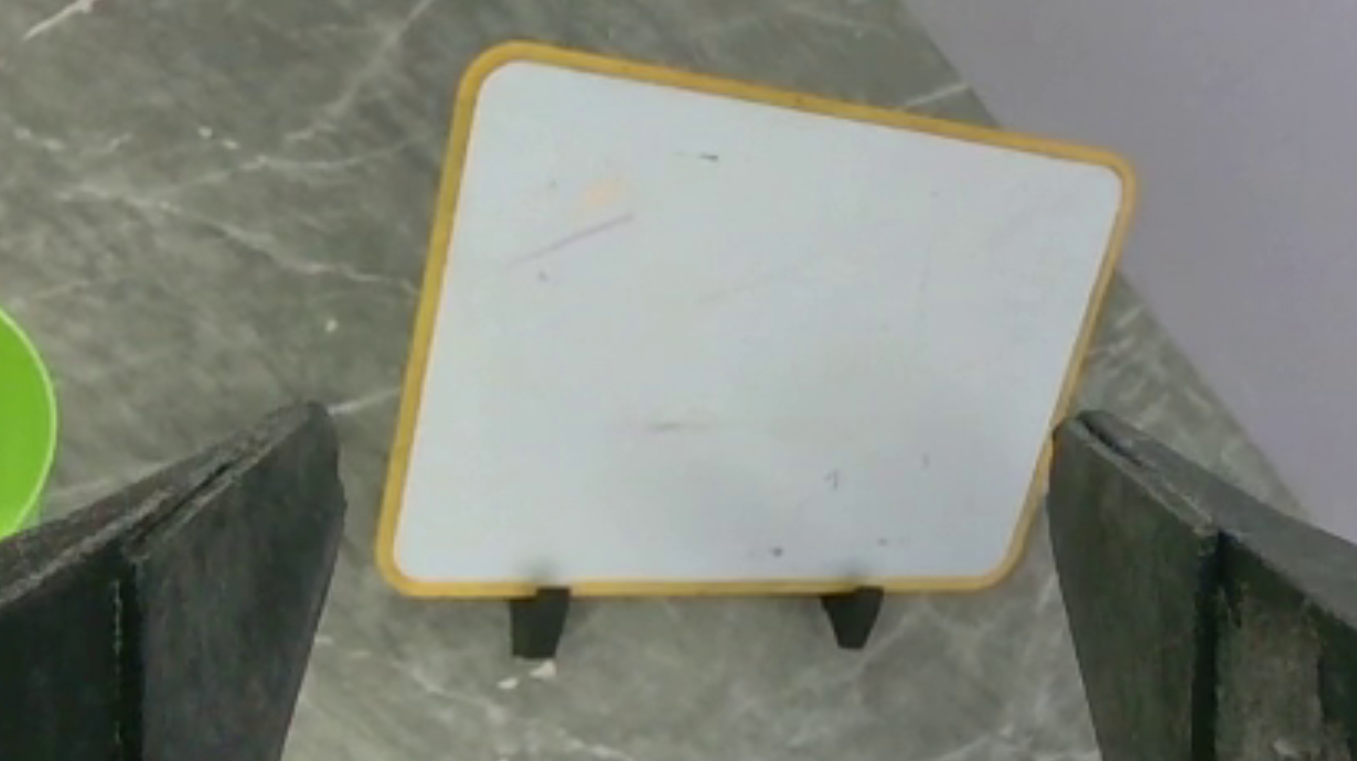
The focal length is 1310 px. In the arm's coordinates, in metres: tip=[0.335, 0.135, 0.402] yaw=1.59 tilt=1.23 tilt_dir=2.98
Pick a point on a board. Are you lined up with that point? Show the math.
Board: at (752, 342)
Spot straight below the gripper: (266, 606)
Gap right in the image: about 0.161 m
Gap up in the image: about 0.102 m
Image right, in the arm's axes = (cos(yaw), sin(yaw)) = (cos(1.59), sin(1.59)) = (-0.019, 1.000)
Image up, in the arm's axes = (-sin(yaw), cos(yaw)) = (-1.000, -0.019)
Move = gap right * image right + gap up * image up = 0.161 * (-0.019, 1.000) + 0.102 * (-1.000, -0.019) = (-0.105, 0.159) m
Target = tip + move = (0.335, 0.135) + (-0.105, 0.159) = (0.230, 0.294) m
Length of the move = sqrt((-0.105)^2 + 0.159^2) = 0.191 m
Lined up (within 0.02 m)? 0.191 >= 0.02, so no
